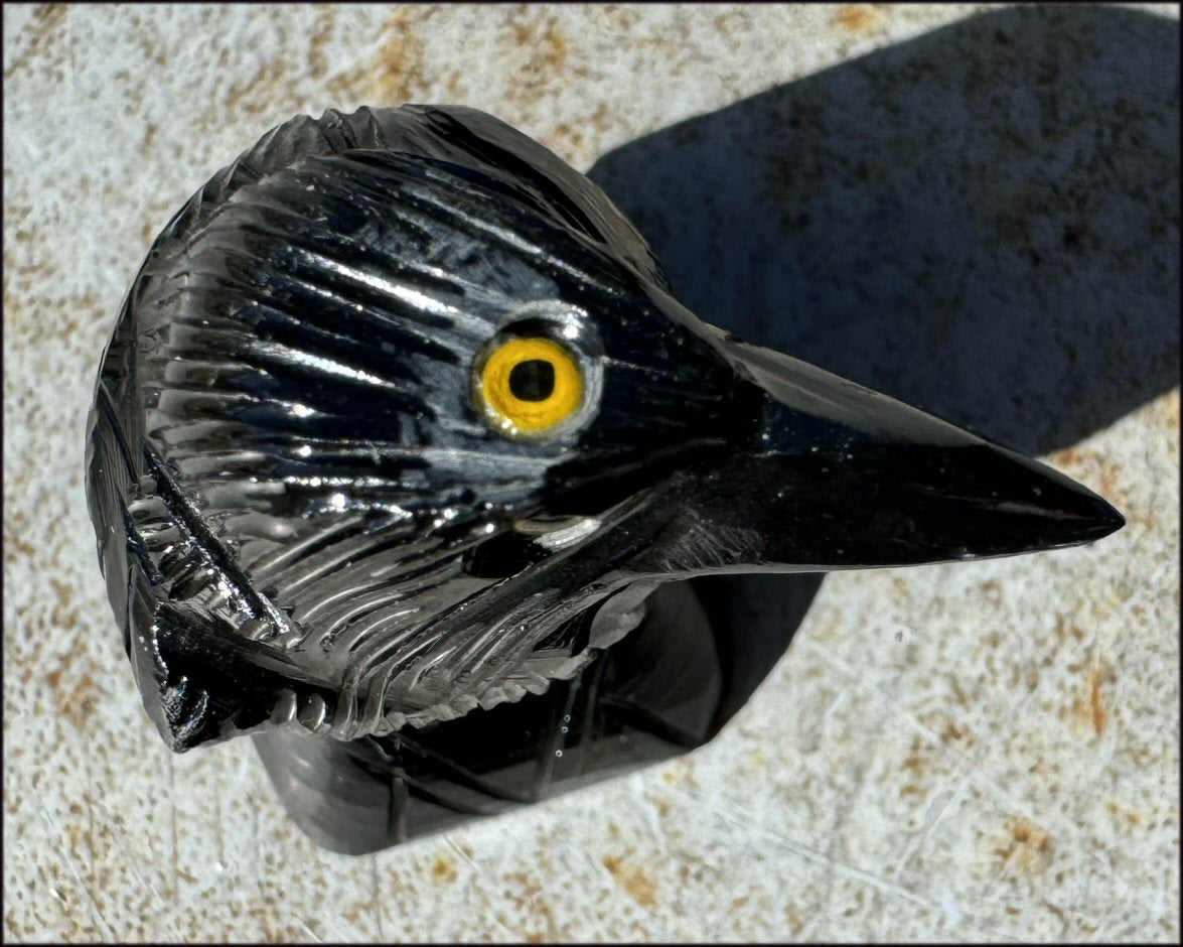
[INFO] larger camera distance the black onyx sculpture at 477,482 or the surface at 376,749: The surface at 376,749
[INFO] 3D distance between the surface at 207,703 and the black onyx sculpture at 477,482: 35 mm
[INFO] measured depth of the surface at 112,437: 158 mm
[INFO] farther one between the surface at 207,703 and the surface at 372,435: The surface at 207,703
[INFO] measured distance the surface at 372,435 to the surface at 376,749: 58 mm
